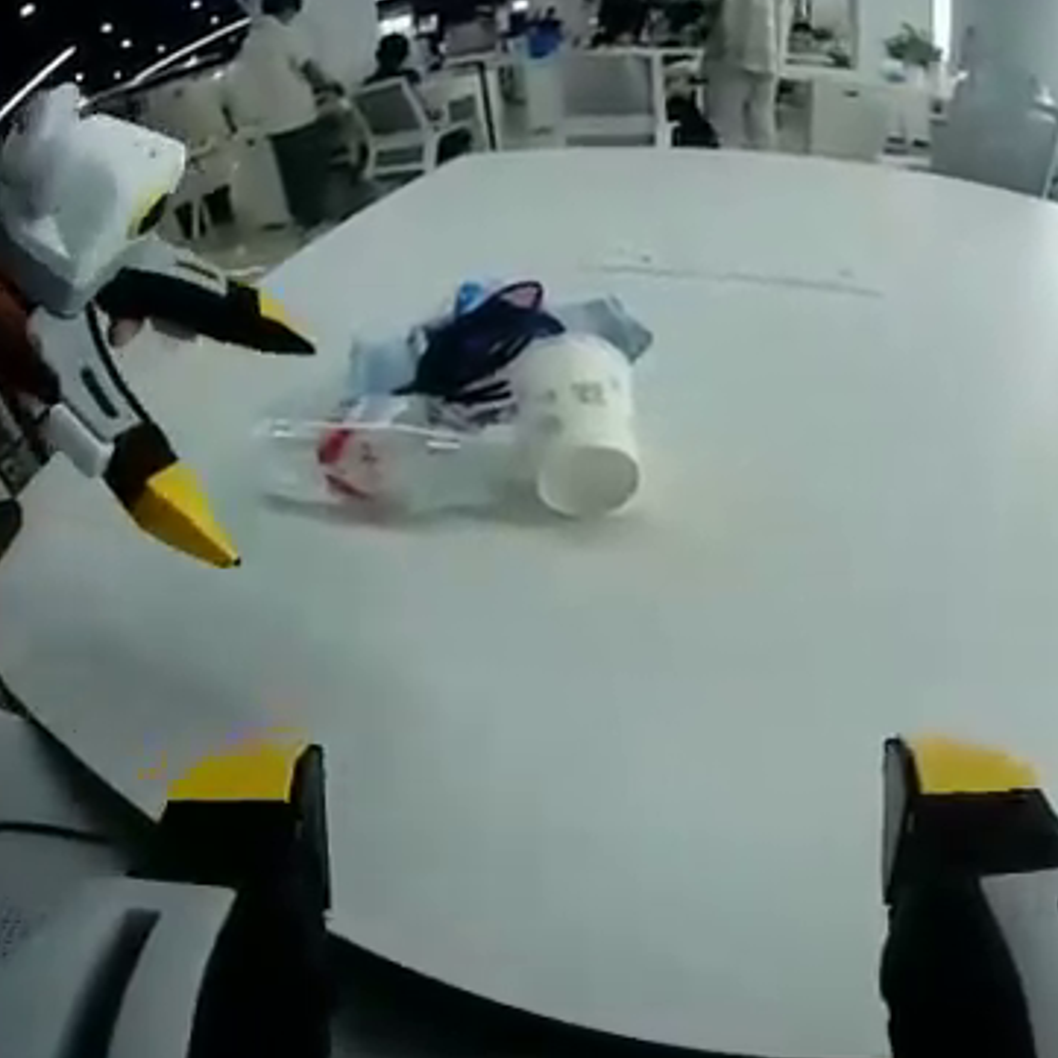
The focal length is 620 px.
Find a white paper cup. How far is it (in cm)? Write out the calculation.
Position in the image: (572, 382)
Opposite edges: (565, 335), (591, 515)
Size in the image = sqrt((591 - 565)^2 + (515 - 335)^2) = 182 px
Actual size ≈ 10.2 cm
Depth = focal length * actual size / size in the image = 620 * 10.2 / 182 = 34.7 cm
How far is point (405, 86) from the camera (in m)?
2.308
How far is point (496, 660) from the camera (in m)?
0.265
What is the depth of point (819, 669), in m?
0.246
